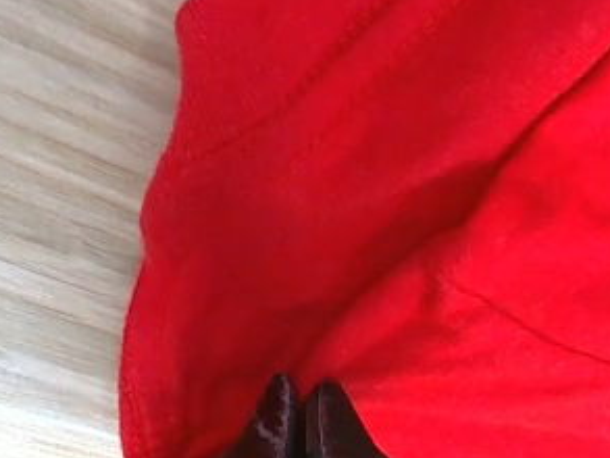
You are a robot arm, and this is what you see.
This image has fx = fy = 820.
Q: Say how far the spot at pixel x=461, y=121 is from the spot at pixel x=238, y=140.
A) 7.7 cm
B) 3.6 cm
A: B
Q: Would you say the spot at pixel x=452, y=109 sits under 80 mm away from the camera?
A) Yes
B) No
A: B
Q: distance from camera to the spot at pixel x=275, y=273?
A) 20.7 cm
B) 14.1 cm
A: B
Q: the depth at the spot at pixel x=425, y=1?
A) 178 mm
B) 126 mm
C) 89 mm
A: B
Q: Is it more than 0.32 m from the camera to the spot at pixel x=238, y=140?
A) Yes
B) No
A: B
